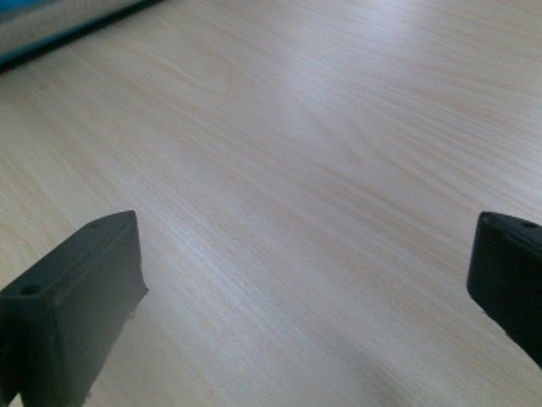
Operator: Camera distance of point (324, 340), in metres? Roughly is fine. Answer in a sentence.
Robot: The depth of point (324, 340) is 0.15 metres.
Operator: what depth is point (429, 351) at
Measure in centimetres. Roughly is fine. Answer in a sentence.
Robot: The depth of point (429, 351) is 14 centimetres.
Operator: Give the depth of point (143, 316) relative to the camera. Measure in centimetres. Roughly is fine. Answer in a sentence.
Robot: Measured from the camera, point (143, 316) is 15 centimetres away.
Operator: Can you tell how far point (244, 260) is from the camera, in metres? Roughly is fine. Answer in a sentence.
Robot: From the viewpoint of this photo, point (244, 260) is 0.17 metres away.
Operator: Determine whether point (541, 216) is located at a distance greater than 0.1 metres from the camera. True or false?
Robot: True.
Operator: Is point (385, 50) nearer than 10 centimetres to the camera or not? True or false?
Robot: False.
